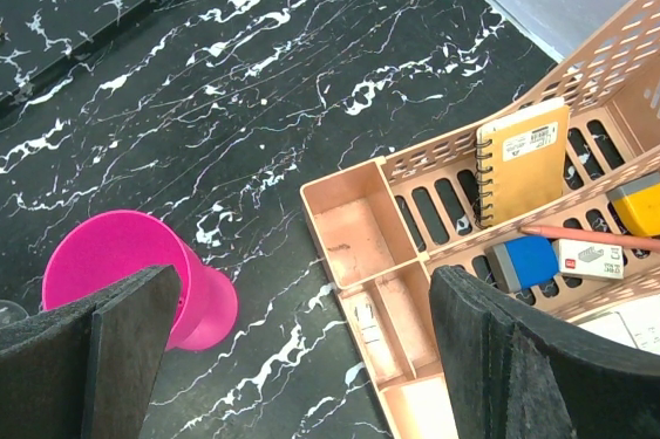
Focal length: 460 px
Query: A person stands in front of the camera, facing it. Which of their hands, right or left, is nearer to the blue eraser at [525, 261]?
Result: left
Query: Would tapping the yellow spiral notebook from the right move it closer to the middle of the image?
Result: yes
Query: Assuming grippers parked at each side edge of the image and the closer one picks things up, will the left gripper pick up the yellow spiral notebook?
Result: no
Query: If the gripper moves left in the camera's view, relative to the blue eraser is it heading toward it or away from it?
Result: away from it
